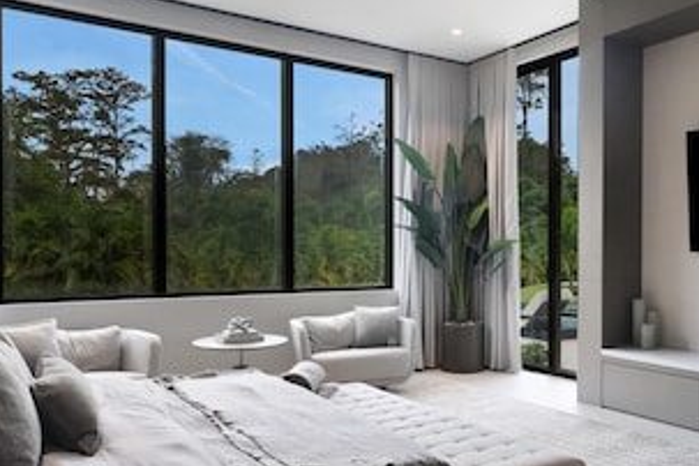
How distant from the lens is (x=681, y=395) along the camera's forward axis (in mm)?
3753

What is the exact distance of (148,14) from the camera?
5247mm

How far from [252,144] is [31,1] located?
1811 millimetres

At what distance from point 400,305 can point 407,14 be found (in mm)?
2657

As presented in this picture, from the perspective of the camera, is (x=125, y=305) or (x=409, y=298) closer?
(x=125, y=305)

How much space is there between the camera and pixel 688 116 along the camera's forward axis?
14.3 feet

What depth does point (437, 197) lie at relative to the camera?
6.38 m

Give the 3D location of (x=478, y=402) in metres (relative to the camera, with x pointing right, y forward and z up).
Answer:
(0.99, 4.68, -1.28)

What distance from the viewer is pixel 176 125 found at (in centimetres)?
540

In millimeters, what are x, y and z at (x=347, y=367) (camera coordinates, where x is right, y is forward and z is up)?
(12, 4970, -1052)

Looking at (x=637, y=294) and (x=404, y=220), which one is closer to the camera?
(x=637, y=294)

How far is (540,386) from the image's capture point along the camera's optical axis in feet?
17.1

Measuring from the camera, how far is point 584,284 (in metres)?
4.61

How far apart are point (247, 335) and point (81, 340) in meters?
1.01

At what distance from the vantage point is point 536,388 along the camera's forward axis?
512cm

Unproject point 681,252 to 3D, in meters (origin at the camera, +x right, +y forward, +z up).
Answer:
(2.44, 4.39, -0.14)

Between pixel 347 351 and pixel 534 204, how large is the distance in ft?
7.27

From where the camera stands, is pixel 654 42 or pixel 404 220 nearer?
pixel 654 42

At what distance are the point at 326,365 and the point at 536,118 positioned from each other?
9.77 ft

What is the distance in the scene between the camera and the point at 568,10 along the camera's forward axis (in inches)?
196

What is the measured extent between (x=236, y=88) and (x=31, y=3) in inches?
59.9
